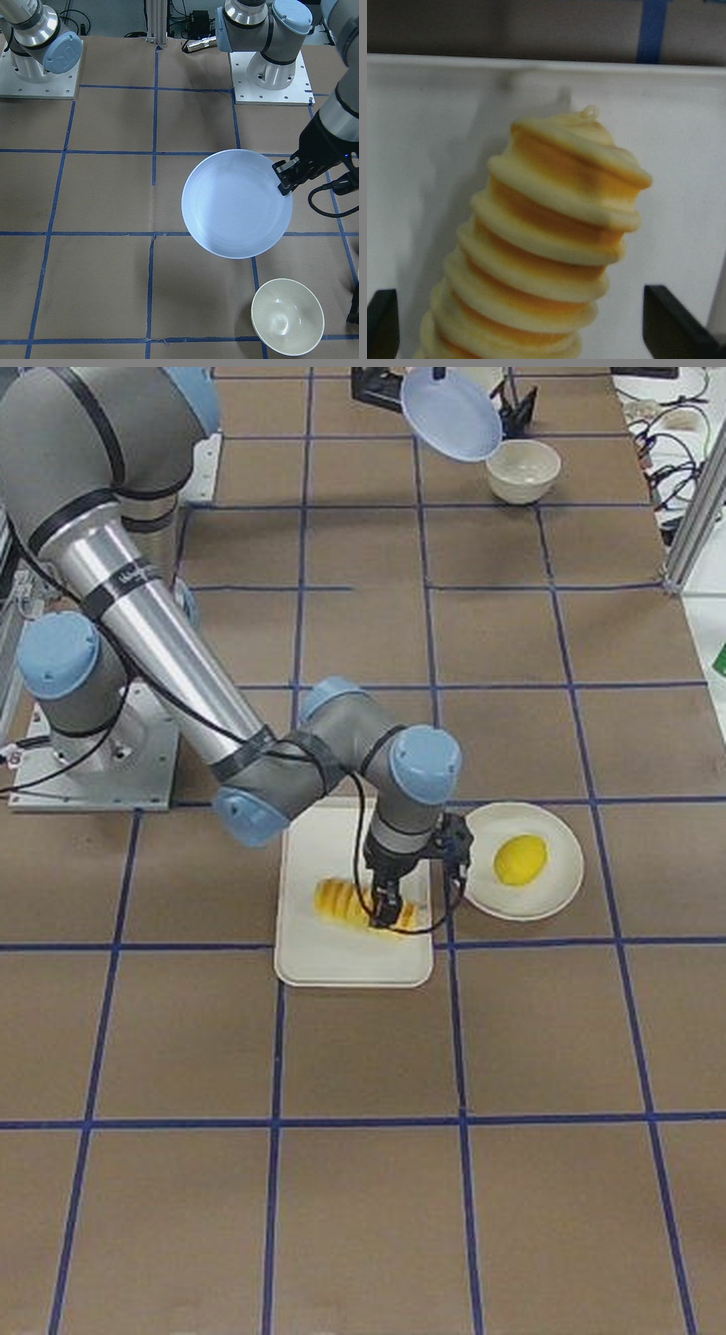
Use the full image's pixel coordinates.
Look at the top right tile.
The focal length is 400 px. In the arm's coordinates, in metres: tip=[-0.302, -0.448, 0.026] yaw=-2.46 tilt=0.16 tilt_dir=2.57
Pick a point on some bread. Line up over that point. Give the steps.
Bread: pixel (547, 246)
Spot straight below the gripper: (517, 295)
Error right in the picture ≈ 0.009 m
Error up in the picture ≈ 0.029 m
Picture right, in the arm's axes = (cos(yaw), sin(yaw)) = (cos(-2.46), sin(-2.46)) = (-0.777, -0.630)
Picture up, in the arm's axes = (-sin(yaw), cos(yaw)) = (0.630, -0.777)
Move = error right × picture right + error up × picture up = 0.009 × (-0.777, -0.630) + 0.029 × (0.630, -0.777) = (0.011, -0.028) m
Target = tip + move = (-0.302, -0.448) + (0.011, -0.028) = (-0.291, -0.476) m
Length of the move = √(0.011² + (-0.028)²) = 0.030 m
Lined up before moving (within 0.02 m)? 0.030 ≥ 0.02, so no
